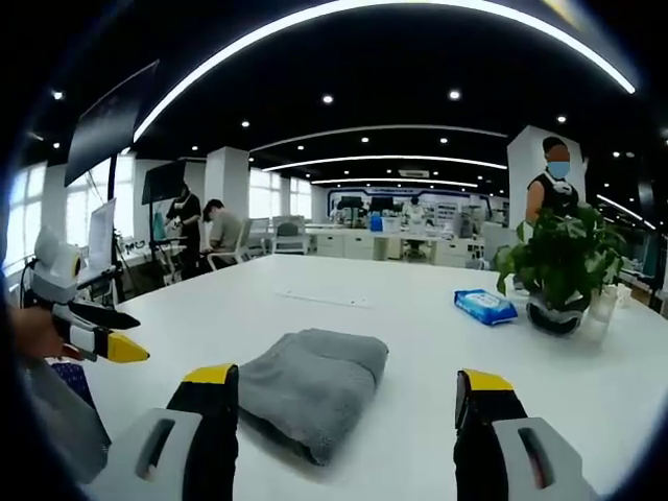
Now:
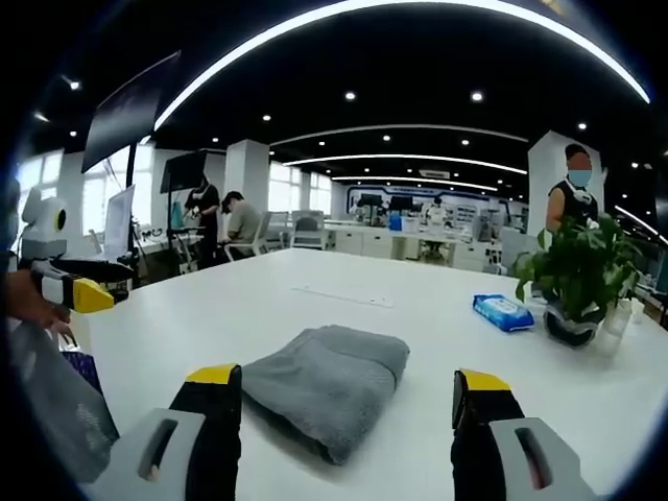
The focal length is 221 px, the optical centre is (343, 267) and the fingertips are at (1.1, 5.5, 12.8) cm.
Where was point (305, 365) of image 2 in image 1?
[285, 369]
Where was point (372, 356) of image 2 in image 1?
[350, 357]
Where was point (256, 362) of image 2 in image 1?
[241, 368]
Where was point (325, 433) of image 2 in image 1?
[306, 434]
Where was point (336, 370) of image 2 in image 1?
[316, 372]
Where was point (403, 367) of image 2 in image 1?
[382, 367]
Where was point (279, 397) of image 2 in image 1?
[261, 401]
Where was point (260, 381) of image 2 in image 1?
[243, 386]
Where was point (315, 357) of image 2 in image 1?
[295, 361]
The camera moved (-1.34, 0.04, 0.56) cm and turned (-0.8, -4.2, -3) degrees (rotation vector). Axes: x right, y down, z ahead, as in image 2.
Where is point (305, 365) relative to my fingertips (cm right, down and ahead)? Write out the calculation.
In image 1: (285, 369)
Lens distortion: small
With the camera's turn undone = (285, 369) rotated by (0.8, 4.2, 3) degrees = (297, 361)
Shift in x = 297 - 305 = -8 px, too small to triangulate
Estimated depth ≈ 24.1 cm
Right of the camera ≈ -4.6 cm
Down from the camera ≈ 11.7 cm
From the fingertips = (right, down, depth) - fingertips = (-4.6, 11.7, 24.1) - (1.1, 5.5, 12.8) = (-5.7, 6.2, 11.3) cm
Between the fingers? no
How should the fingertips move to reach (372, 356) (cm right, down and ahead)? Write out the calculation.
In image 1: (350, 357)
Lens distortion: too large to triangulate
Estimated depth ≈ 25.9 cm
Right of the camera ≈ 3.5 cm
Down from the camera ≈ 11.2 cm
From the fingertips = (right, down, depth) - fingertips = (3.5, 11.2, 25.9) - (1.1, 5.5, 12.8) = (2.4, 5.7, 13.1) cm
Between the fingers? no
